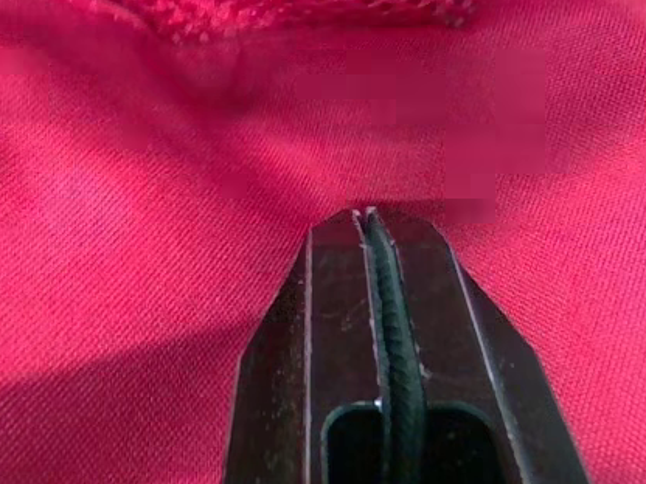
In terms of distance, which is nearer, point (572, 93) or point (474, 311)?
point (474, 311)

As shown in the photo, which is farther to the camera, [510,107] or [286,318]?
[510,107]

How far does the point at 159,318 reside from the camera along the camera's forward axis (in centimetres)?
8.5

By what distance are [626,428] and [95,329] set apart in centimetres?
7.4

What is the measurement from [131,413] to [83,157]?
3.7cm

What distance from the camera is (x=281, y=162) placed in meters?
0.102

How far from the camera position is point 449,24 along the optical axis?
11.6 cm

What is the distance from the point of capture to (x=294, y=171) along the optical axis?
101 mm

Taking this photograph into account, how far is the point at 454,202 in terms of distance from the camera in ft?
0.327

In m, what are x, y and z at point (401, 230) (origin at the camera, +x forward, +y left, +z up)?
(0.080, -0.010, 0.002)

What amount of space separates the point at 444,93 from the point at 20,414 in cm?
8.4

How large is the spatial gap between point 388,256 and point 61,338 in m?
0.044

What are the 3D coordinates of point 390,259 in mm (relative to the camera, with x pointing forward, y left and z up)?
(76, -8, -2)

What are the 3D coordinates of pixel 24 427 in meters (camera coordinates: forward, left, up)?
(0.075, 0.037, -0.023)

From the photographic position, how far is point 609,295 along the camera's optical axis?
0.306 feet

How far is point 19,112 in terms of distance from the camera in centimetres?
8.8

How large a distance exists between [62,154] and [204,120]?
0.98 inches

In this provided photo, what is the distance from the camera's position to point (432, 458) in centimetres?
6.2

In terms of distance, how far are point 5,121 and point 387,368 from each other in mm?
66

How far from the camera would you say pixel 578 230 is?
97 millimetres
